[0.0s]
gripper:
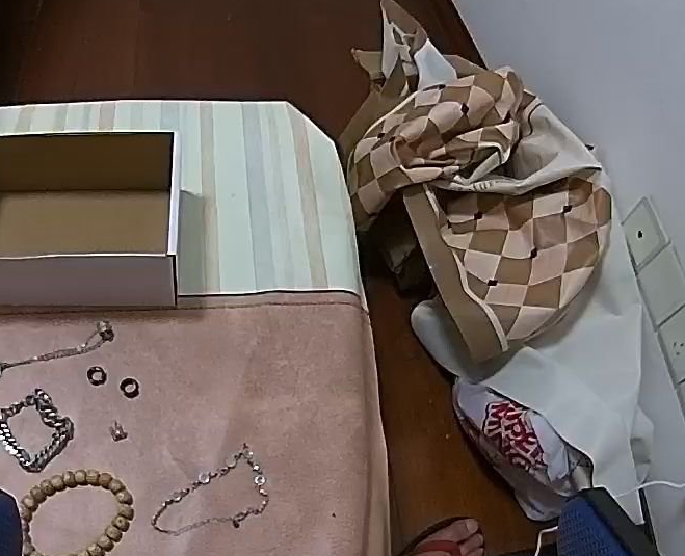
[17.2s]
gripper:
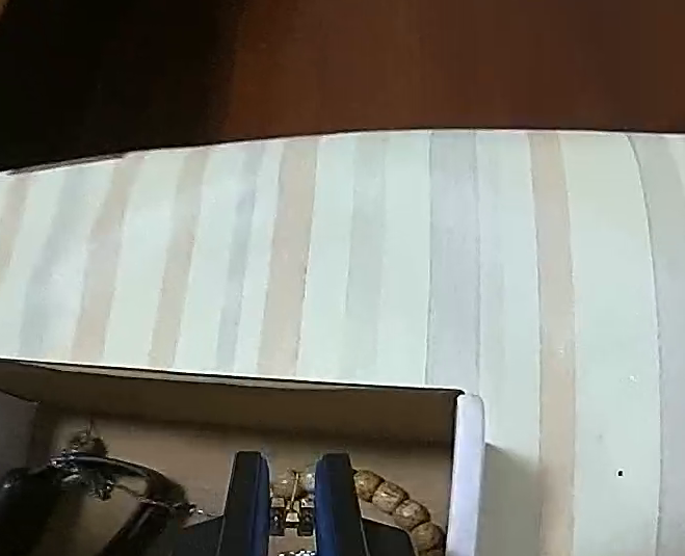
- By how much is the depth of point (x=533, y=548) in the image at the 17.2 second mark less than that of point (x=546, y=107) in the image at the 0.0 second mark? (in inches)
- 31.8 in
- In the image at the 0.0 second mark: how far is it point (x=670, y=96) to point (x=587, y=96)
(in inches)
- 8.1 in
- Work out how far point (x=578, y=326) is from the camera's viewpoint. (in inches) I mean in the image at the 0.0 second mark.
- 33.6 in
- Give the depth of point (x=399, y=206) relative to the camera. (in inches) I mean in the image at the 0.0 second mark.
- 35.2 in
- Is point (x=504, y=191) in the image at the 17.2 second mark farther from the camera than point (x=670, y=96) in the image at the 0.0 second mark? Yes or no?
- no
